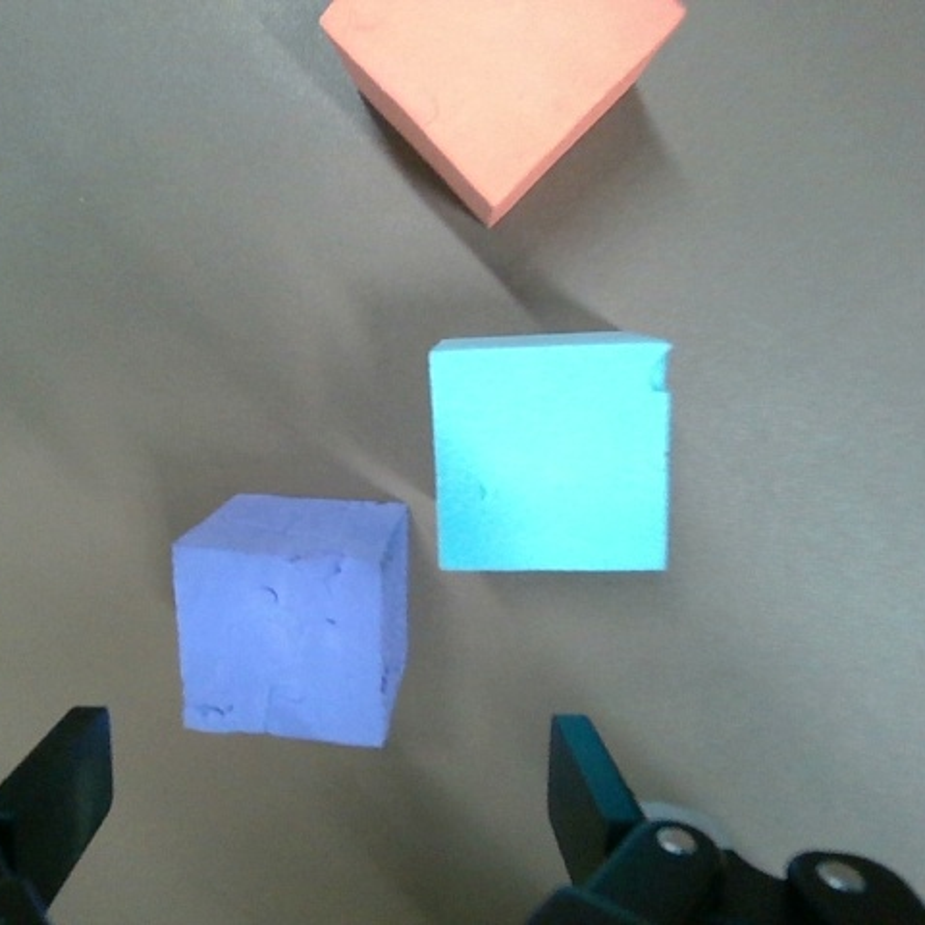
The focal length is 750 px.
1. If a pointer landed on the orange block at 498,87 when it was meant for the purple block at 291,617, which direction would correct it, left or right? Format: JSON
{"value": "left"}
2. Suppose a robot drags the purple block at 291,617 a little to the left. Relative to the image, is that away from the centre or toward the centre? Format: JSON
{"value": "away from the centre"}
